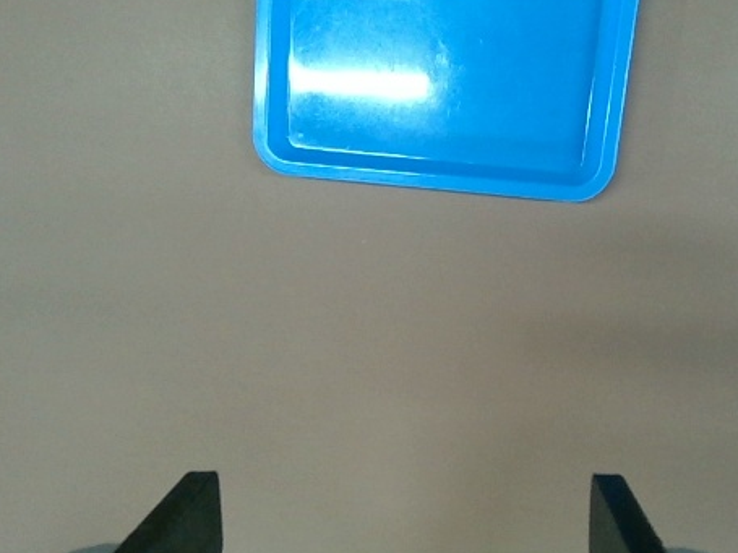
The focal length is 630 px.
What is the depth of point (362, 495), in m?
0.67
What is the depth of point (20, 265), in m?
0.65
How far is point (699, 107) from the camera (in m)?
0.58
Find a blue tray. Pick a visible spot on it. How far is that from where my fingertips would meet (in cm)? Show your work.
Where the fingertips would meet: at (405, 509), depth ≈ 16.4 cm
Blue tray: at (445, 20), depth ≈ 57.5 cm
Forward = object depth - fingertip depth = 57.5 - 16.4 = 41.1 cm
Right of the fingertips ≈ 1.1 cm
Down from the fingertips ≈ -29.3 cm
Distance = √(forward² + right² + down²) = √(41.1² + 1.1² + (-29.3)²) = 50.5 cm
